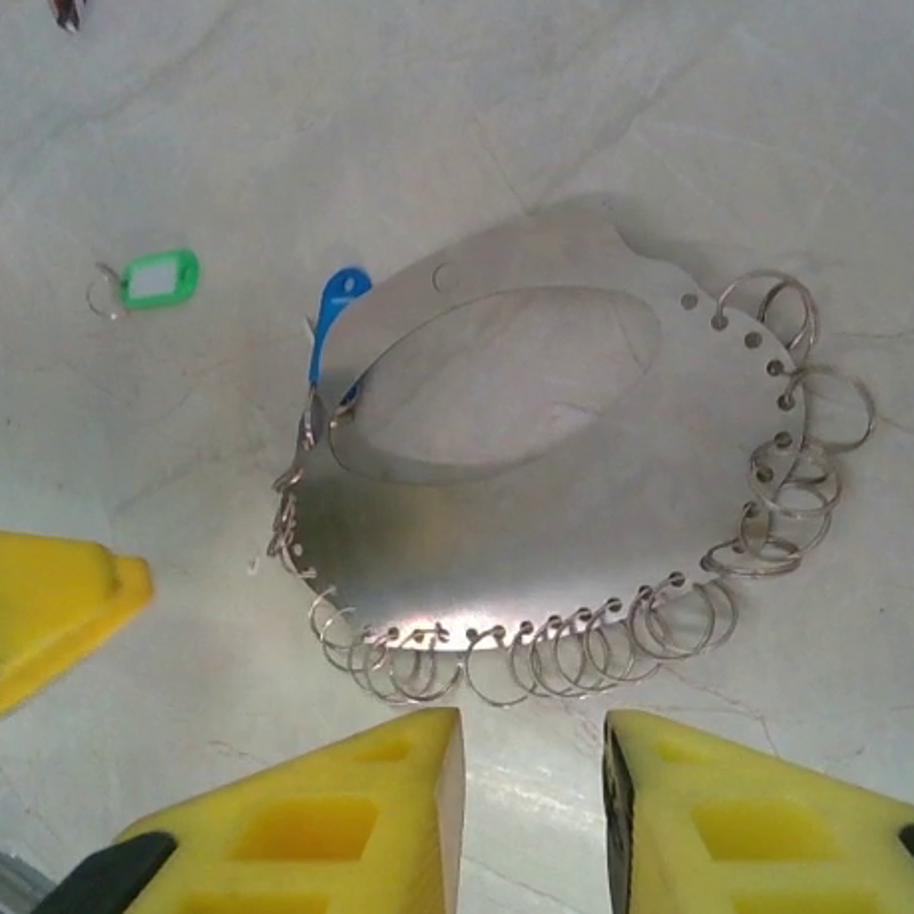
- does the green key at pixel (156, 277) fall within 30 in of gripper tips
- yes
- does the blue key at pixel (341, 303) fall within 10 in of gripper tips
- yes
